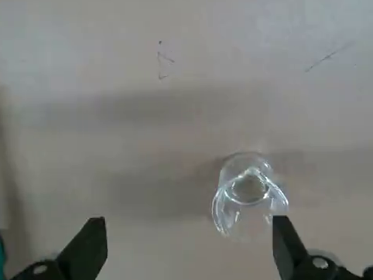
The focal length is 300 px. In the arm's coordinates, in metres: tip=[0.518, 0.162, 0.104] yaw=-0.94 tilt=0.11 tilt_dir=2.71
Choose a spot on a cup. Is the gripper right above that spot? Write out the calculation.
Cup: at (248, 195)
Going straight down, the gripper lands at: (210, 159)
Gap right in the picture: about 0.033 m
Gap up in the picture: about -0.031 m
Picture right, in the arm's axes = (cos(yaw), sin(yaw)) = (cos(-0.94), sin(-0.94)) = (0.590, -0.808)
Picture up, in the arm's axes = (-sin(yaw), cos(yaw)) = (0.808, 0.590)
Move = gap right * picture right + gap up * picture up = 0.033 * (0.590, -0.808) + (-0.031) * (0.808, 0.590) = (-0.006, -0.045) m
Goal = tip + move = (0.518, 0.162) + (-0.006, -0.045) = (0.512, 0.117) m
Length of the move = sqrt((-0.006)^2 + (-0.045)^2) = 0.045 m
Lined up (within 0.02 m)? 0.045 >= 0.02, so no
